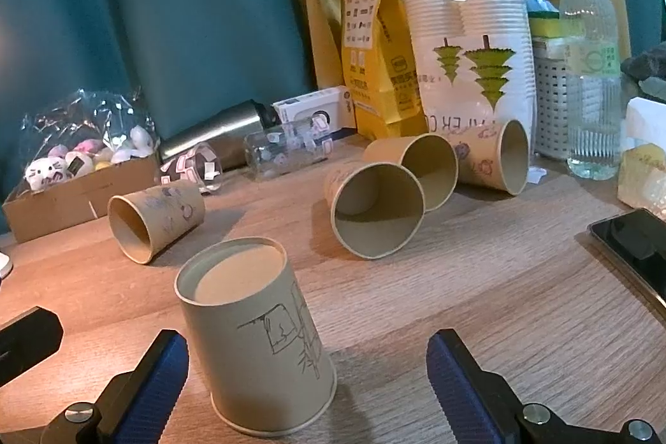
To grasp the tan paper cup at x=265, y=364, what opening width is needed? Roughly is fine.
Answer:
6 cm
